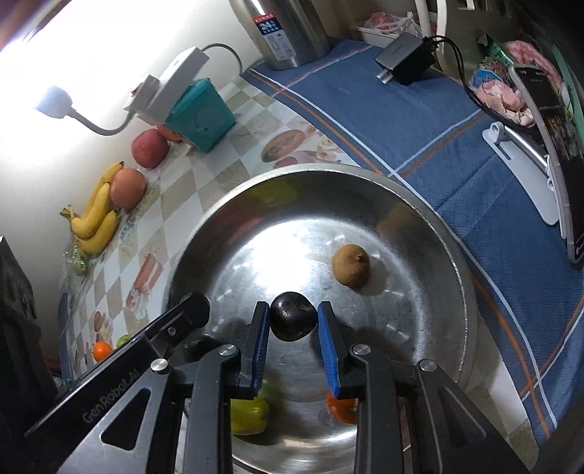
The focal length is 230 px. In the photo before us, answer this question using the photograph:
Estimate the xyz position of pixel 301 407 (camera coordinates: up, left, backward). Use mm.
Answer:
(-116, -8, -135)

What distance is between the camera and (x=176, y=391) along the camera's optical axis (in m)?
0.06

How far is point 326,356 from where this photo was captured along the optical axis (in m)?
0.09

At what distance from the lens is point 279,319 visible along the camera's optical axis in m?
0.12

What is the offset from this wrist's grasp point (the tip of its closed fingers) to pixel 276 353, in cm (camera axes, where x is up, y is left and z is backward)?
(-4.1, 1.2, -2.8)

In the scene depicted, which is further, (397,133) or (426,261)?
(397,133)

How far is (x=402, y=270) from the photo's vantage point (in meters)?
0.14

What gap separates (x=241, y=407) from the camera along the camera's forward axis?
121 millimetres

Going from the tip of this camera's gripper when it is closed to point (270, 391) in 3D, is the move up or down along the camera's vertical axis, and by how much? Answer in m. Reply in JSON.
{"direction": "down", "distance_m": 0.073}

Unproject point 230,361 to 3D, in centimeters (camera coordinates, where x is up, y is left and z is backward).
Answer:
(-4.1, 2.2, -7.3)

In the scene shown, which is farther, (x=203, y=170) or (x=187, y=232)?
(x=203, y=170)

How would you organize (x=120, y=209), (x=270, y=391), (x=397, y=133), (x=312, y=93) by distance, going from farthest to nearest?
(x=120, y=209) > (x=312, y=93) > (x=397, y=133) > (x=270, y=391)

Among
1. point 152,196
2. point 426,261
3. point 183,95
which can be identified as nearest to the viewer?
point 426,261

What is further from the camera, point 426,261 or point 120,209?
point 120,209

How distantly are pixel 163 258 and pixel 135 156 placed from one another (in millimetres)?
236

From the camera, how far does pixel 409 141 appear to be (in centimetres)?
16.7

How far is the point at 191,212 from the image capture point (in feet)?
0.80

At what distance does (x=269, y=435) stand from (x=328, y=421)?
0.164 feet

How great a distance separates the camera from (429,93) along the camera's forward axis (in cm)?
17.4

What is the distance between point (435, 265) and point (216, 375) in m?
0.13

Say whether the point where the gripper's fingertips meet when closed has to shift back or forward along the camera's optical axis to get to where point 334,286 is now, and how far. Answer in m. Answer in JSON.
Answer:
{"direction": "forward", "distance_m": 0.027}

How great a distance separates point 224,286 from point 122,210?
0.35 meters

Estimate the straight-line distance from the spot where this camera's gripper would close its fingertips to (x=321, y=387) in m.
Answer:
0.06

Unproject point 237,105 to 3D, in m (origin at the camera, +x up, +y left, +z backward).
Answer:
(0.233, 0.085, -0.297)

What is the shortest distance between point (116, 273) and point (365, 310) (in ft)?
1.22

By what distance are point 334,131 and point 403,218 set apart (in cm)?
12.9

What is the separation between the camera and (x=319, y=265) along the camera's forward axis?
166 millimetres
